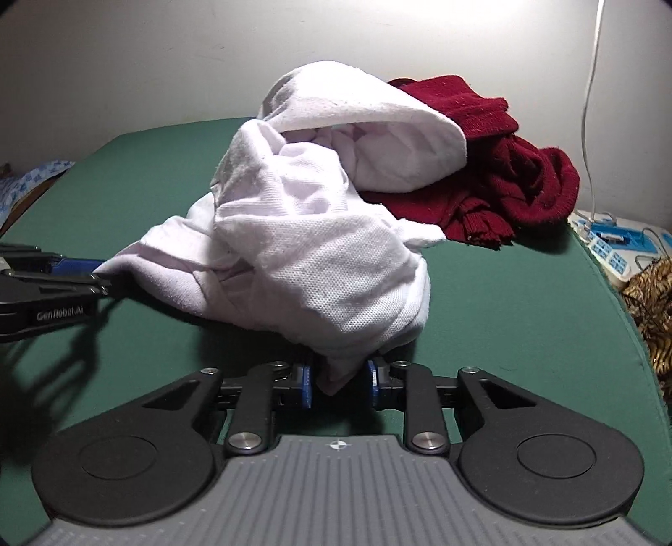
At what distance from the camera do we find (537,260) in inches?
9.03

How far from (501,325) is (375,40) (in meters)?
0.51

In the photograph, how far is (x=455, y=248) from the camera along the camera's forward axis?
237 mm

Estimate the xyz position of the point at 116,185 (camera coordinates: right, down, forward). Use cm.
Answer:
(-30.5, -12.0, 33.7)

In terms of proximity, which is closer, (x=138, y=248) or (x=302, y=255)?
(x=302, y=255)

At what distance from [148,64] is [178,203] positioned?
463mm

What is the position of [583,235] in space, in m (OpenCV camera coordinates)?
(0.426, -0.065, 0.418)

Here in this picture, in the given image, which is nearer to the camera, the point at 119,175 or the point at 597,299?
the point at 597,299

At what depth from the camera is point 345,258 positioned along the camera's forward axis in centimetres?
10.5

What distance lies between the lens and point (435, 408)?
7.1 centimetres

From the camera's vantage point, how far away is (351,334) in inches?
4.22

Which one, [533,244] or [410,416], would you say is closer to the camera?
[410,416]

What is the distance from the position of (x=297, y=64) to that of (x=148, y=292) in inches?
19.21

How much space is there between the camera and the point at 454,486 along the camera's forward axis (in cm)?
4.4

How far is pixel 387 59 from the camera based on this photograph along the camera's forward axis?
0.46 meters

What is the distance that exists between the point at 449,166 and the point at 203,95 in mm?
526

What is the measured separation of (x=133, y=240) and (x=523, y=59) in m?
0.68

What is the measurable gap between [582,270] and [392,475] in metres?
0.28

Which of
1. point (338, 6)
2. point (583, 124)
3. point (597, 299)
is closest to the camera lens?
point (597, 299)

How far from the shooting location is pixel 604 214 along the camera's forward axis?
587mm

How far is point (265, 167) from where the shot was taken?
0.12m

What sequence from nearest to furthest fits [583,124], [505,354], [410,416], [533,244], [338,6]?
[410,416] < [505,354] < [533,244] < [583,124] < [338,6]

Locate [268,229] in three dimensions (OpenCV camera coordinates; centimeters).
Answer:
(-2.4, -1.5, 10.2)
